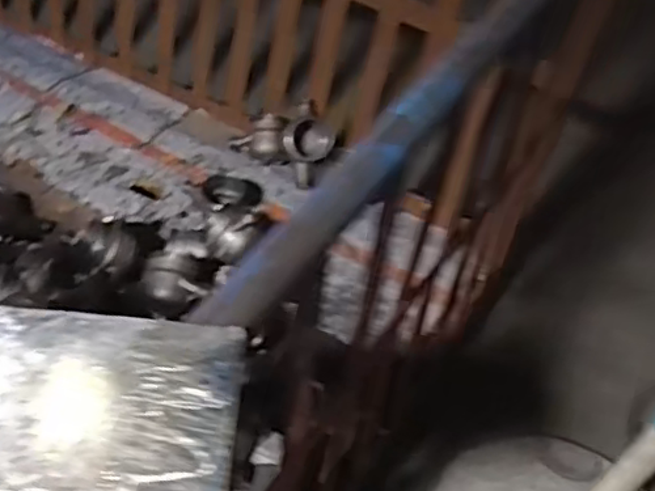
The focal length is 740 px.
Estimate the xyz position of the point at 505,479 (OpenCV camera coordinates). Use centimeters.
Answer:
(26.9, 36.3, 114.7)

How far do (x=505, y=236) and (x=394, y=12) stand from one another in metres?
0.387

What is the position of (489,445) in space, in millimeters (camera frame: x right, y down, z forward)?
(255, 325, 1200)

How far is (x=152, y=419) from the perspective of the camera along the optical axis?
329mm

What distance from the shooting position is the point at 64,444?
0.313m

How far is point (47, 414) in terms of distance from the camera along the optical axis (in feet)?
1.071

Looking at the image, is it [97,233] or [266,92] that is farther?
[266,92]

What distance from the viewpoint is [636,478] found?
888 mm

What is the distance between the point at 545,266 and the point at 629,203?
0.763 feet

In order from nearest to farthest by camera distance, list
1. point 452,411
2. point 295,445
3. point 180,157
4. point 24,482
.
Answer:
point 24,482 < point 295,445 < point 452,411 < point 180,157

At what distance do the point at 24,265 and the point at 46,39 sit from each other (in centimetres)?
84.7

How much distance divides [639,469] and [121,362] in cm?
72.9

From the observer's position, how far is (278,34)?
1365mm

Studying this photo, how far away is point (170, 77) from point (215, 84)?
11.9cm

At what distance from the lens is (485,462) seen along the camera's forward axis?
1.175 meters

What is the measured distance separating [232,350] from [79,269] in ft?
2.402

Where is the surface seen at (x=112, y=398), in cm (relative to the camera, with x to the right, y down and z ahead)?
(-10.2, 7.2, 33.4)

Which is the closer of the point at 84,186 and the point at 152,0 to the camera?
the point at 84,186

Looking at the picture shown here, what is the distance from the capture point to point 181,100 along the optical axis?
1593 millimetres

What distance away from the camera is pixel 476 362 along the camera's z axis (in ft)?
4.349

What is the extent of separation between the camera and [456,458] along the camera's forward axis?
118.8 cm

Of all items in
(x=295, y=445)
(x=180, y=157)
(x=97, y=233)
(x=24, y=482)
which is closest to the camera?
(x=24, y=482)

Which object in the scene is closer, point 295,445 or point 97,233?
point 295,445
